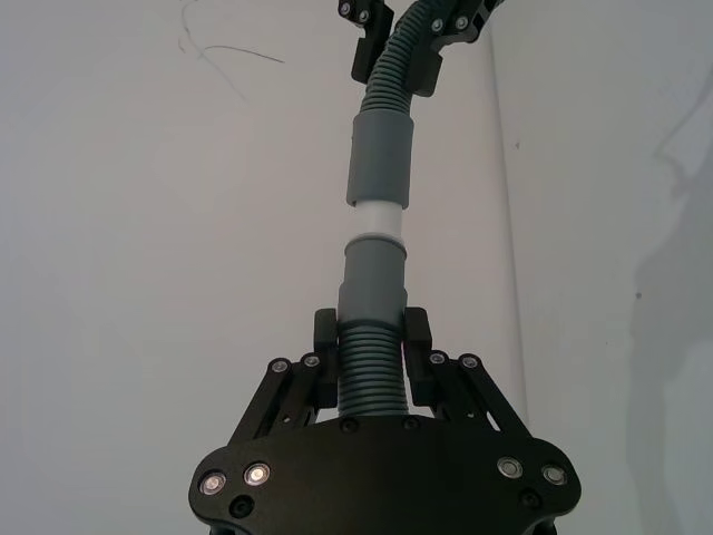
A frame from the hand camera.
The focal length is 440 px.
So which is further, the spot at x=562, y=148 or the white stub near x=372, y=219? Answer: The spot at x=562, y=148
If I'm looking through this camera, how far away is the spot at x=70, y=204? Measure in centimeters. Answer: About 44.5cm
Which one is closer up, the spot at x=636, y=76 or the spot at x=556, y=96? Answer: The spot at x=636, y=76
